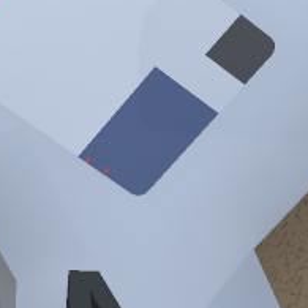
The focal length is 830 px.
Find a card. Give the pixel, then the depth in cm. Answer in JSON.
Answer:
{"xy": [70, 18], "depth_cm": 19.8}

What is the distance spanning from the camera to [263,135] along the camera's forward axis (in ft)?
0.720

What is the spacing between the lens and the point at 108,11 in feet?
0.652

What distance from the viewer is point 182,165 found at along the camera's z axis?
0.220 meters

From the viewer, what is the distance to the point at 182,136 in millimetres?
216
